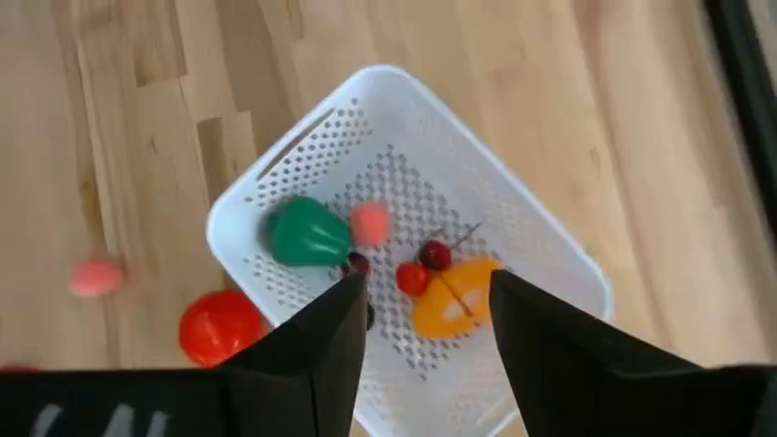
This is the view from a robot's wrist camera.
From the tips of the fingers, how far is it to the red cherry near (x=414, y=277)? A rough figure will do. 17cm.
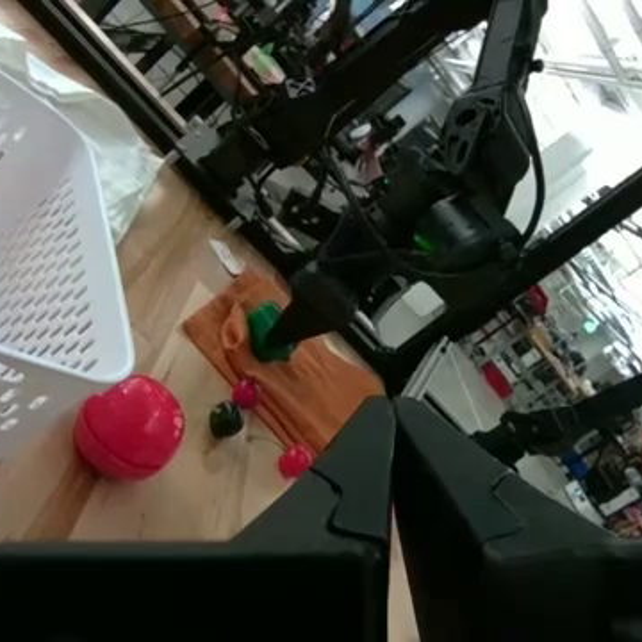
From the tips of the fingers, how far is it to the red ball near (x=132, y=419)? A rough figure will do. 22cm.
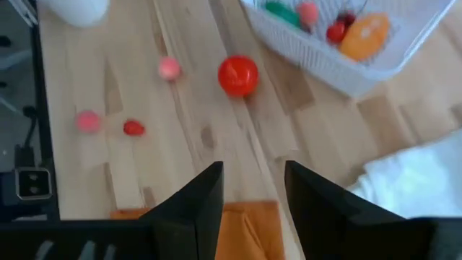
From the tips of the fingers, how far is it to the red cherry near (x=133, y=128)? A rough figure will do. 28cm.
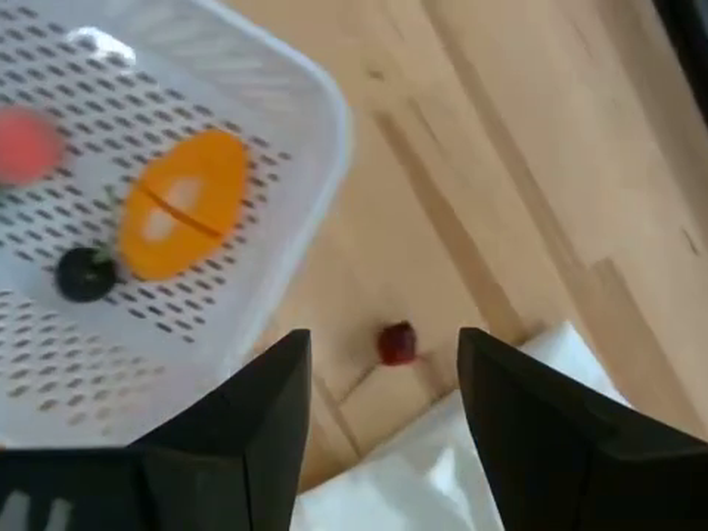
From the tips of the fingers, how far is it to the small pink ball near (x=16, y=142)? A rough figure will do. 19cm.
